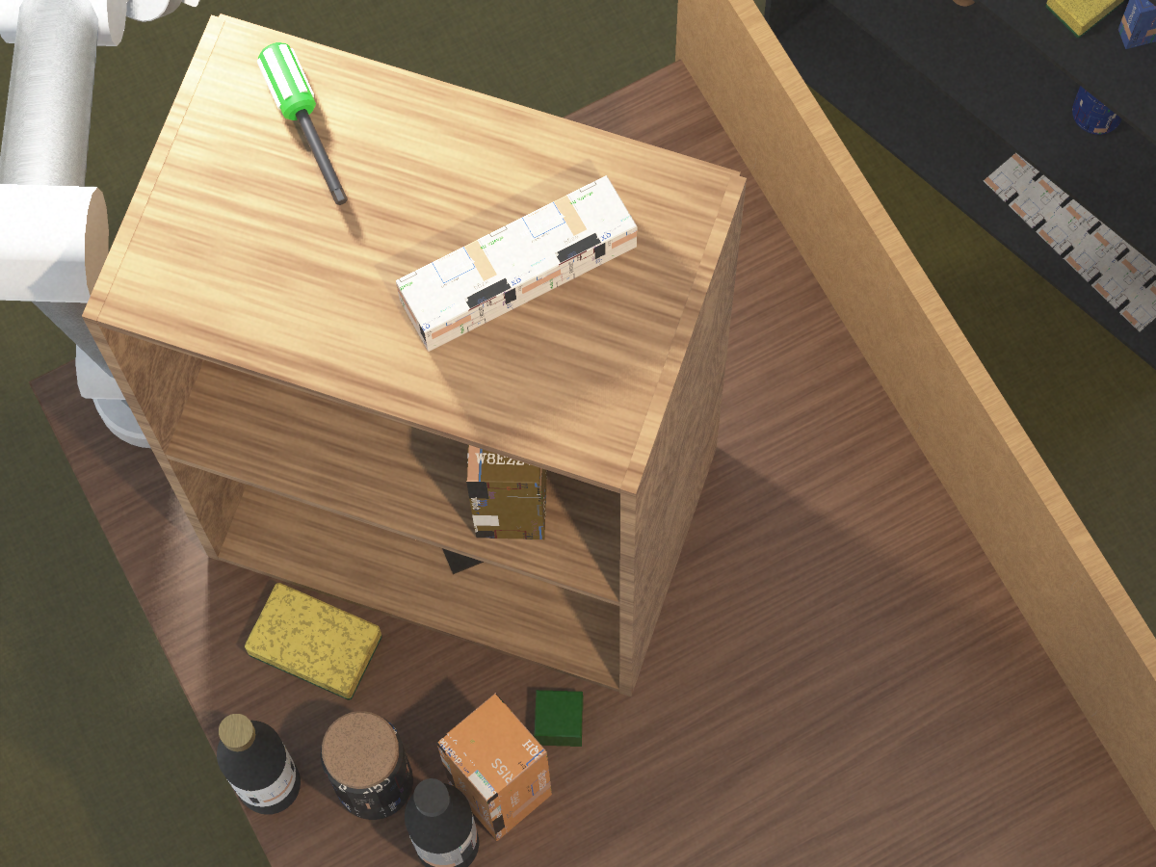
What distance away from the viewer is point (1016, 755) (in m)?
2.499

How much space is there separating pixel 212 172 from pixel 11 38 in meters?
0.439

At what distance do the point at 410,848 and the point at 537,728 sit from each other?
0.540 ft

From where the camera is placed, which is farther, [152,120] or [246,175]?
[152,120]

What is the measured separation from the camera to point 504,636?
253.2 centimetres

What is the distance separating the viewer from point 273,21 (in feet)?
12.122

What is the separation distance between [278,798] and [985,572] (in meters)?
0.712

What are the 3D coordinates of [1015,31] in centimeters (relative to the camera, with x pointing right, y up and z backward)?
(51.5, 47.3, -309.4)

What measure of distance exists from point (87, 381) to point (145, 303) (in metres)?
0.543

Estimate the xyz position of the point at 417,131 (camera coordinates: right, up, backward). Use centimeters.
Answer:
(-12.3, 23.1, -201.1)

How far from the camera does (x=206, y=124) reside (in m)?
2.015

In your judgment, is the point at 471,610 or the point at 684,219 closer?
the point at 684,219

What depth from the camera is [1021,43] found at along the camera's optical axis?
3.372 m

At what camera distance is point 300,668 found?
250.4cm

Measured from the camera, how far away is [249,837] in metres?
3.323

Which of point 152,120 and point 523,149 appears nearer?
point 523,149

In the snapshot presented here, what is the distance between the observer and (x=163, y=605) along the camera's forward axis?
100.74 inches
